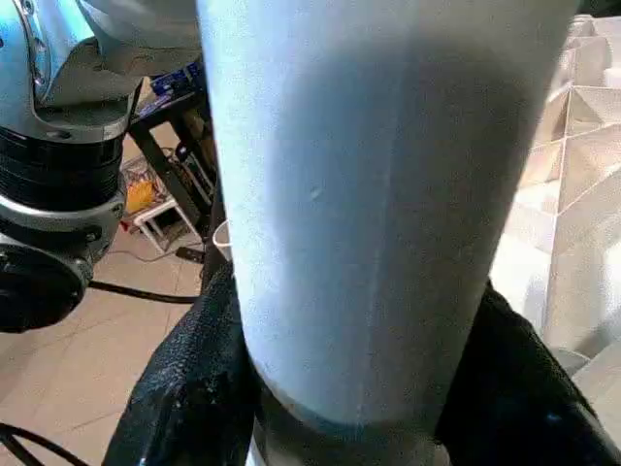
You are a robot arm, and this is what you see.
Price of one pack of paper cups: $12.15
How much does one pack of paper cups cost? $12.15
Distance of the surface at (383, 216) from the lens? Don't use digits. Five centimetres.
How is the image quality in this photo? Grainy and a little soft
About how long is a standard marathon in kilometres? About 42 kilometres
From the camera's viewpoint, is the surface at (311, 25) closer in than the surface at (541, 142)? Yes.
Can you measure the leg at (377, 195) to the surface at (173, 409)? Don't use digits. Four centimetres.
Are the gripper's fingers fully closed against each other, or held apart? Held apart, partly open
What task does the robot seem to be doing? The robot seems to be gripping a pale, smooth, tapered object, perhaps to move it.
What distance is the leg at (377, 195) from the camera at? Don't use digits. Five centimetres.
